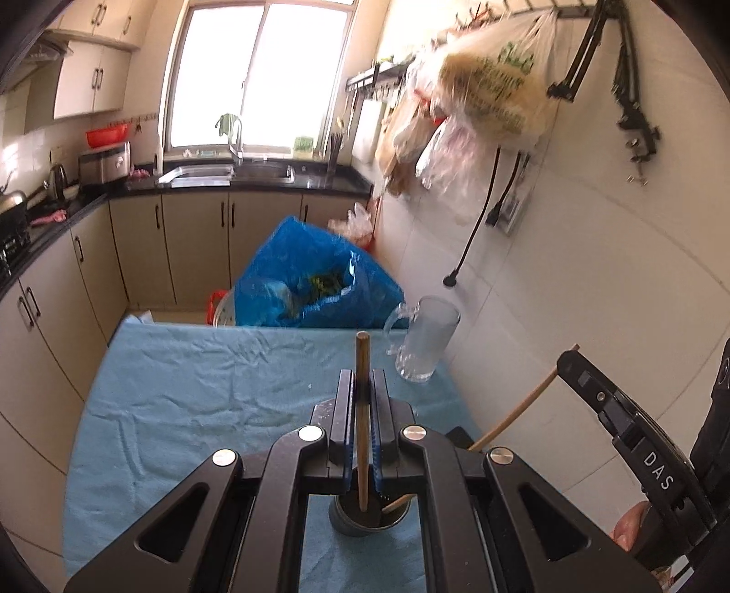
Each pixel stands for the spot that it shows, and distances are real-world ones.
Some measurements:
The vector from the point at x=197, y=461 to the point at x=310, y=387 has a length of 23.2 centimeters.
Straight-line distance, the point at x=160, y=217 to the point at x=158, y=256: 23.1 centimeters.
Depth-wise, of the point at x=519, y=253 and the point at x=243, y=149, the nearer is the point at x=519, y=253.
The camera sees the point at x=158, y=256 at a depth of 122.3 centimeters.
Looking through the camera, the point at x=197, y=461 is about 30.0 centimeters away.
